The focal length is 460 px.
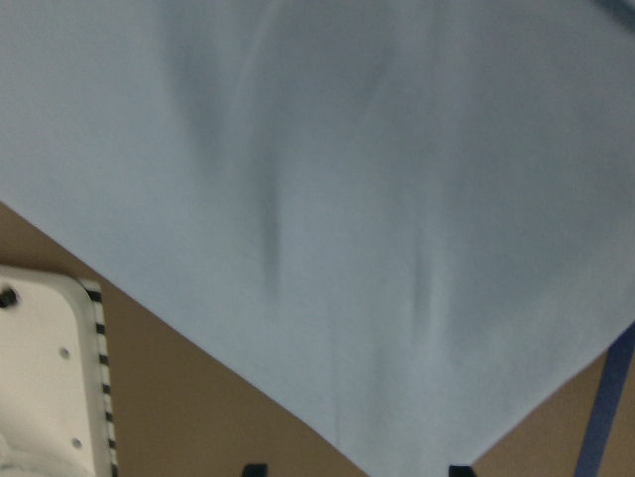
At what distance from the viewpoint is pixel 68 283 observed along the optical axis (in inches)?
10.75

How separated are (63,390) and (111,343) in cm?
5.9

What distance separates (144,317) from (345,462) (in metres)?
0.142

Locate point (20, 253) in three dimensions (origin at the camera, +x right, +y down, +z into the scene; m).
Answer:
(-0.180, 0.010, 0.276)

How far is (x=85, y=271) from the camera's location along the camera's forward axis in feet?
0.886

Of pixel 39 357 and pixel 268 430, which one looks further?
pixel 39 357

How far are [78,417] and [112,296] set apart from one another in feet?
0.326

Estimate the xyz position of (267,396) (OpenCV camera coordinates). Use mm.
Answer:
(-29, 90, 259)

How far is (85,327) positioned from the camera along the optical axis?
0.280m

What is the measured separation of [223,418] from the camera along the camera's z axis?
274 mm

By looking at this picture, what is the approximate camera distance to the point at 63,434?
1.024 feet

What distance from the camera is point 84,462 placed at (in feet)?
1.028

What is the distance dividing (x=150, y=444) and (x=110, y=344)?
0.073 meters

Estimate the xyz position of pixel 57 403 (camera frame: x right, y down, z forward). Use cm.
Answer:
(-17.4, 11.1, 30.5)

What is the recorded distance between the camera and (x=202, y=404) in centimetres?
27.5

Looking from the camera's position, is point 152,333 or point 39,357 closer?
point 152,333

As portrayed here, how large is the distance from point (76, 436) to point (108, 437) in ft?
0.067

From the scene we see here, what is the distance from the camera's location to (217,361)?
0.857 ft

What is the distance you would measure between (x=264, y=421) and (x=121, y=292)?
111 millimetres

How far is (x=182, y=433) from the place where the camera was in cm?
28.6
